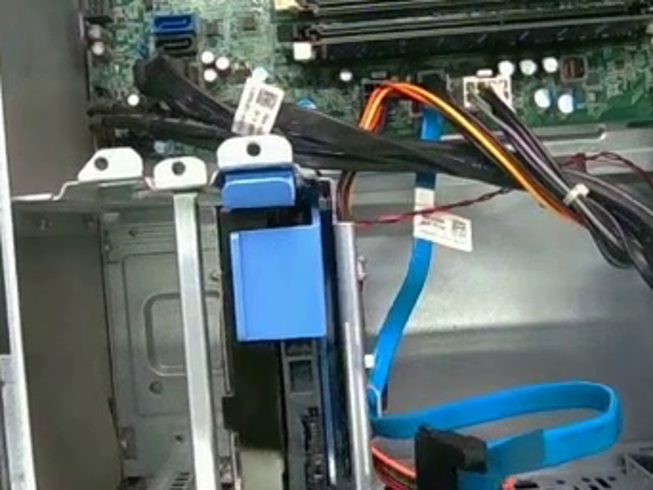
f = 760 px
- the depth at pixel (476, 193), in cm? Number only.
= 27.9
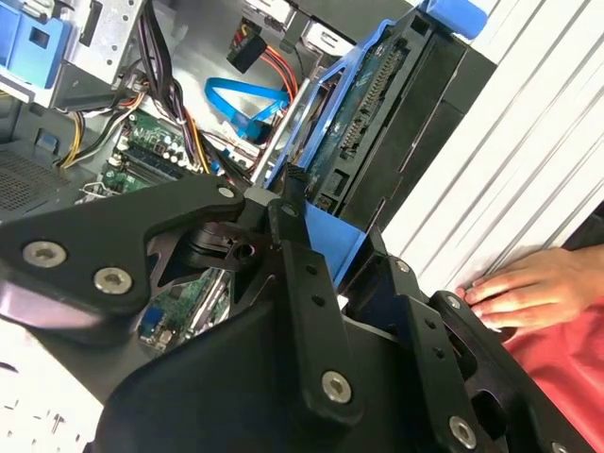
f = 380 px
- the depth at pixel (357, 318), in cm? Number only.
= 12.6
